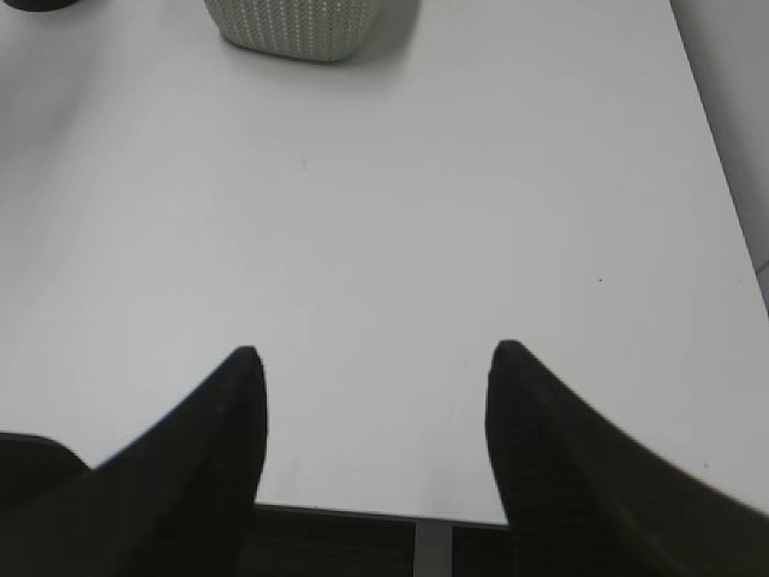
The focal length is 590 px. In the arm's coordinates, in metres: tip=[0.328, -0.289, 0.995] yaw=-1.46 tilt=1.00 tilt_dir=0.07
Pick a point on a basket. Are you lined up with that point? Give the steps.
Basket: pixel (321, 30)
Where the gripper would land, going straight down: (350, 548)
Gap right in the picture ≈ -0.027 m
Gap up in the picture ≈ 0.348 m
Picture right, in the arm's axes = (cos(yaw), sin(yaw)) = (cos(-1.46), sin(-1.46)) = (0.111, -0.994)
Picture up, in the arm's axes = (-sin(yaw), cos(yaw)) = (0.994, 0.111)
Move = gap right × picture right + gap up × picture up = -0.027 × (0.111, -0.994) + 0.348 × (0.994, 0.111) = (0.343, 0.065) m
Goal = tip + move = (0.328, -0.289) + (0.343, 0.065) = (0.671, -0.224) m
Length of the move = √(0.343² + 0.065²) = 0.349 m
Lined up (within 0.02 m)? 0.349 ≥ 0.02, so no
